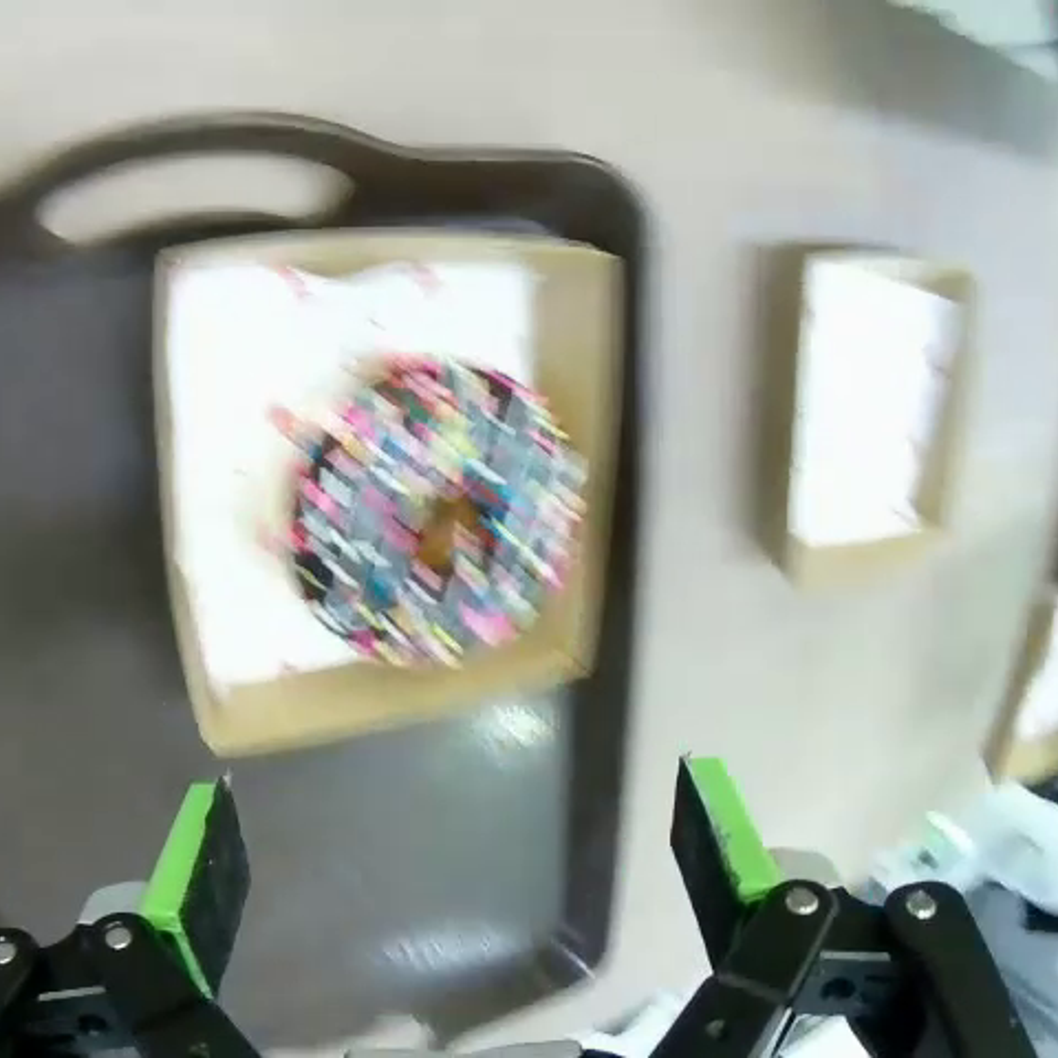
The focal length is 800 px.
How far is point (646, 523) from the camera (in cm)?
31.7
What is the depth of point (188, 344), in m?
0.202
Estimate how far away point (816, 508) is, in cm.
35.8
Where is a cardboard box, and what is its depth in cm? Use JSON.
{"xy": [810, 563], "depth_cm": 36.3}
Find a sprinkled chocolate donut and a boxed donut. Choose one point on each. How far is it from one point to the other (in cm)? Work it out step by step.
Sprinkled chocolate donut: at (437, 505), depth ≈ 22.7 cm
Boxed donut: at (320, 353), depth ≈ 23.0 cm
Offset in the image plane ≈ 5.7 cm
Depth offset = 23.0 − 22.7 = 0.3 cm
Total distance = √(offset in the image plane² + depth offset²) = √(5.7² + 0.3²) = 5.7 cm
